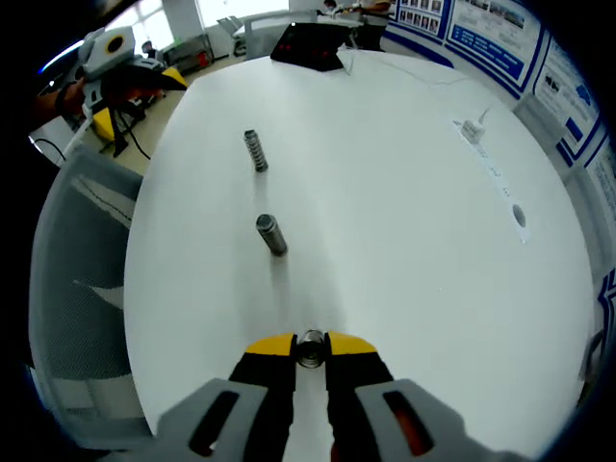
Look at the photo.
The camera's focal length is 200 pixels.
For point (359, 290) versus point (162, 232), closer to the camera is point (359, 290).
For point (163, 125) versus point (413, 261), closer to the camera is point (413, 261).
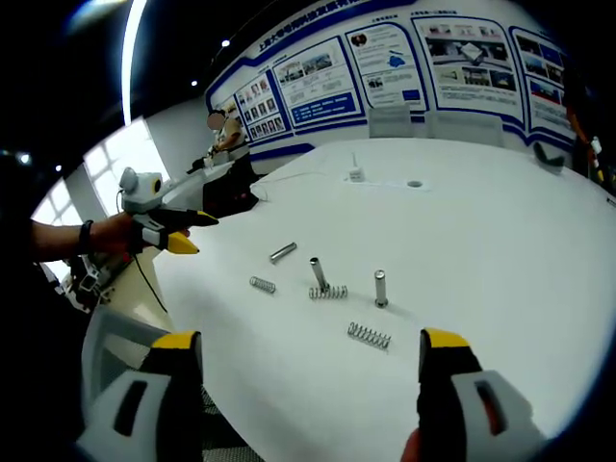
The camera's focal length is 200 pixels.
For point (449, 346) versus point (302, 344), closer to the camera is point (449, 346).
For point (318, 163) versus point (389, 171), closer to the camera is point (389, 171).
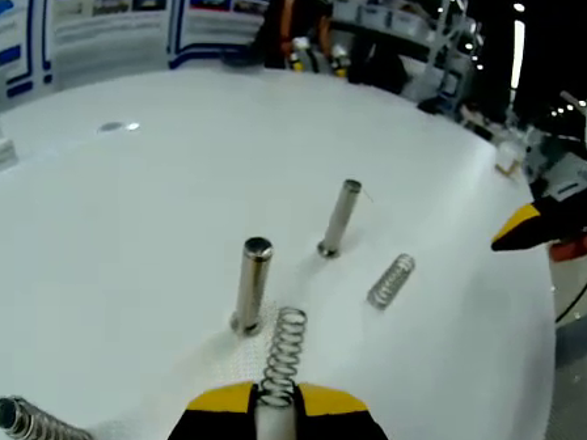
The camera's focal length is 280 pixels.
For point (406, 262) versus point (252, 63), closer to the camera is point (406, 262).
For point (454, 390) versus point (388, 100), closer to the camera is point (454, 390).
